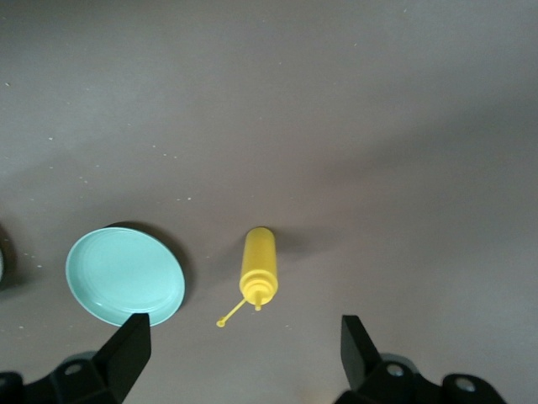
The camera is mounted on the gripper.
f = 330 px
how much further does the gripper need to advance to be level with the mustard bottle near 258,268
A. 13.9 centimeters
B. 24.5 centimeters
B
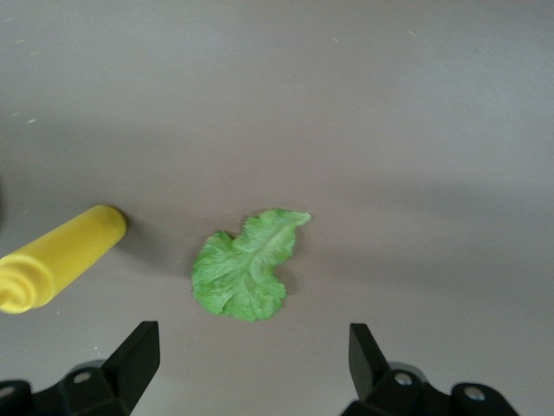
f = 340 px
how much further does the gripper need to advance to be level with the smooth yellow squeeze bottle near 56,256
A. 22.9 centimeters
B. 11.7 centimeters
B
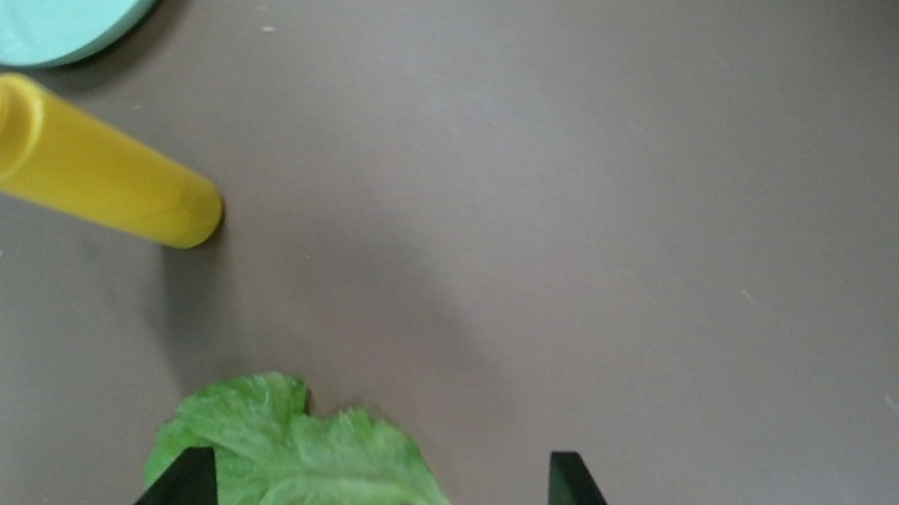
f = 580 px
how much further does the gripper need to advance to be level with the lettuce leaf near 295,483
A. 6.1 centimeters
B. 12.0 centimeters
B
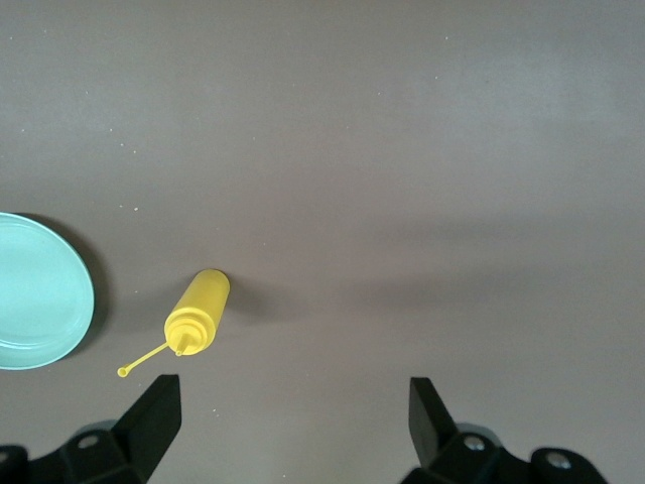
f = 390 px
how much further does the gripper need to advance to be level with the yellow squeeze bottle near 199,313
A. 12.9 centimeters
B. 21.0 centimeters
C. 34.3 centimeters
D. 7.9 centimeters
B
